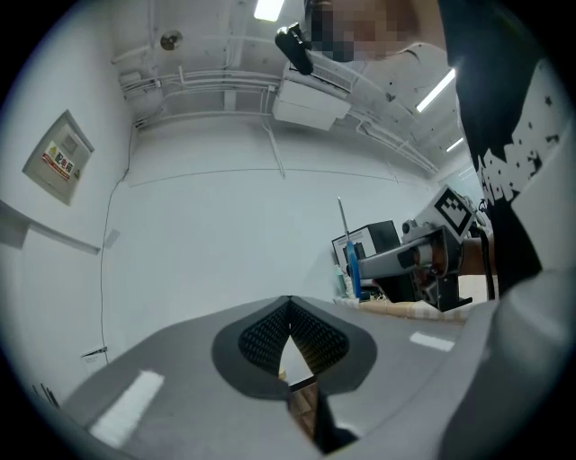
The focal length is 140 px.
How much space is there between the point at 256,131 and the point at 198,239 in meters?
1.524

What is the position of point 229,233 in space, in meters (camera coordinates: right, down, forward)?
(-0.468, 0.027, 1.038)

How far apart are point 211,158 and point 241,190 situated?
0.542 metres

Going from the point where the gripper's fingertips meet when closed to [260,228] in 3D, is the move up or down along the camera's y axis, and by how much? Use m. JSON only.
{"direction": "up", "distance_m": 0.063}

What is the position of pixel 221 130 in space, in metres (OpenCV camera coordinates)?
(-0.827, -1.255, 1.392)

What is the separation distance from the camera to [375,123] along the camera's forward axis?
1.638 metres

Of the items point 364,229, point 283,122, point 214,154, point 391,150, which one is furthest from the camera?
point 391,150

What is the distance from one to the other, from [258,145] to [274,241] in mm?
1171

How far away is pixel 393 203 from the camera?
1.898m

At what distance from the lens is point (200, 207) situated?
1036mm

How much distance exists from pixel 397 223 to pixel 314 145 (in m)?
1.717

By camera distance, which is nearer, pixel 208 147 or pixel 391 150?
pixel 208 147

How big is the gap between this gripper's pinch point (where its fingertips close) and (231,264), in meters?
0.979

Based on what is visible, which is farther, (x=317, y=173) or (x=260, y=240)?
(x=317, y=173)

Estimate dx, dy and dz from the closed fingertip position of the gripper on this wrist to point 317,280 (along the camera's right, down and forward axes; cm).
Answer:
(24.7, 38.5, 99.8)

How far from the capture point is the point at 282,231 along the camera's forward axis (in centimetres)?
117.2

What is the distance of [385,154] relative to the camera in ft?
8.250

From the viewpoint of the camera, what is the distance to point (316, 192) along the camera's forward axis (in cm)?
143.7

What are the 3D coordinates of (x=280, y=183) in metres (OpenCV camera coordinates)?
(-0.072, -0.471, 1.341)

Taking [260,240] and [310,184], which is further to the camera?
[310,184]

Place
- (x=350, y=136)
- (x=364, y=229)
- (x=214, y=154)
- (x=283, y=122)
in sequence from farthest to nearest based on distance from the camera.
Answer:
(x=350, y=136), (x=283, y=122), (x=214, y=154), (x=364, y=229)

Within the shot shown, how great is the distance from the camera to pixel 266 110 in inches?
57.57

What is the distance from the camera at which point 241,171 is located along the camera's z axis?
126.5 cm

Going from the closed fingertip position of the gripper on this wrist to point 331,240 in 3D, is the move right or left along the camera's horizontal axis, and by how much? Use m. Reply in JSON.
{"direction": "right", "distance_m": 0.423}

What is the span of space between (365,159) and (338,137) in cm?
63.6

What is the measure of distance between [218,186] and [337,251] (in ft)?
3.979

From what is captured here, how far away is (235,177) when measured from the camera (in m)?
1.222
